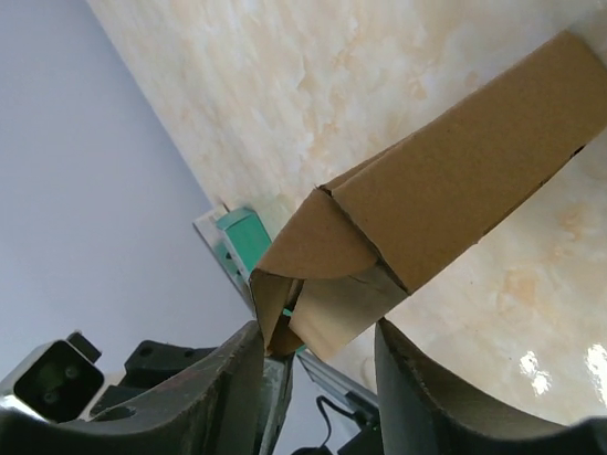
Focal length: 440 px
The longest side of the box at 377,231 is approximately 12cm.
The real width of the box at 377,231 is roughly 3cm.
